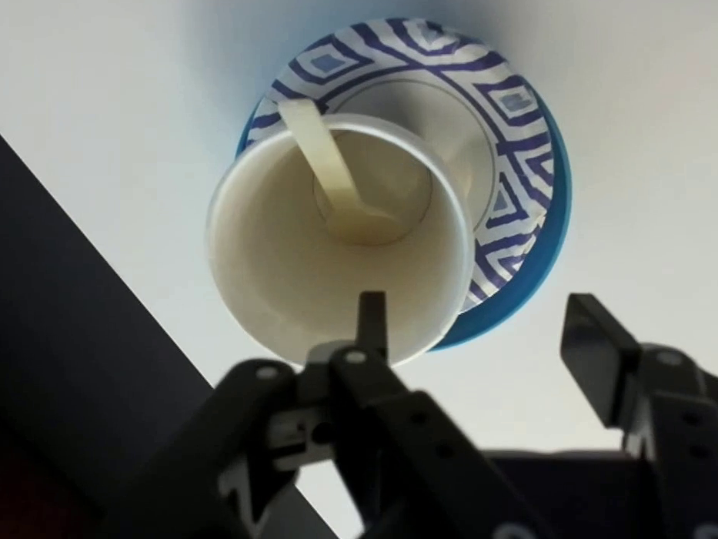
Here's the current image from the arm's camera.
Say whether the cup at x=327, y=292 sits closer to the lens than pixel x=365, y=391 does. (Y/N)
N
Say whether pixel x=688, y=520 sits closer to the lens than pixel x=131, y=85 does. (Y/N)
Y
Say whether pixel x=348, y=503 sits closer to the lens than pixel x=599, y=318 does. (Y/N)
N
Say whether pixel x=186, y=396 sits closer to the lens than pixel x=520, y=48 does. (Y/N)
N
What's the 3D distance the cup at x=327, y=292 to pixel x=186, y=396?
546 mm
In three-dimensional space, how far apart are pixel x=348, y=503 and pixel x=688, y=520?
435 mm
From pixel x=131, y=85, how far is pixel x=365, y=391?
299 mm
